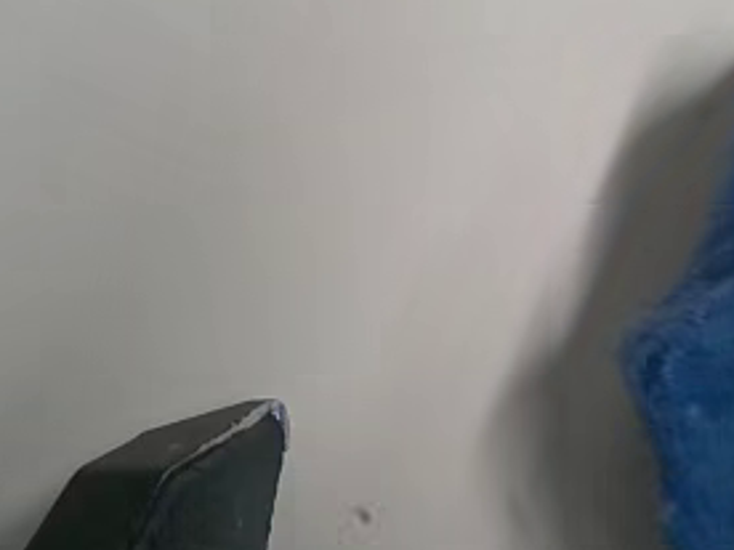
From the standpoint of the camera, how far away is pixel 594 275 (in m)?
0.130

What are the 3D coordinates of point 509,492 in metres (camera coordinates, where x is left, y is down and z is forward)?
(-0.016, 0.024, 0.115)

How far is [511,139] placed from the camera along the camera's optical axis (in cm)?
13.6

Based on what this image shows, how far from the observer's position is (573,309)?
0.417ft

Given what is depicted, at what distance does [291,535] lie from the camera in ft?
0.351

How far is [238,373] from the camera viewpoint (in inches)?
4.44

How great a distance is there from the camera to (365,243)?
0.124m

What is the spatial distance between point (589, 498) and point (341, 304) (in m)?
0.036

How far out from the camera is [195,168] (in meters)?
0.122

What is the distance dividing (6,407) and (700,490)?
0.217 feet

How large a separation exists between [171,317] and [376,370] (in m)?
0.022

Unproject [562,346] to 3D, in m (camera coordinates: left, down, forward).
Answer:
(-0.024, 0.009, 0.125)

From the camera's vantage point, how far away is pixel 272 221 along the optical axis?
0.400 feet

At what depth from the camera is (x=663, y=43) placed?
0.152 metres

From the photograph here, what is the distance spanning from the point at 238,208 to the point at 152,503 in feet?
0.175

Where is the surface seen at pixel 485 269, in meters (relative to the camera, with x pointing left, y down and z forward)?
(-0.014, -0.001, 0.127)
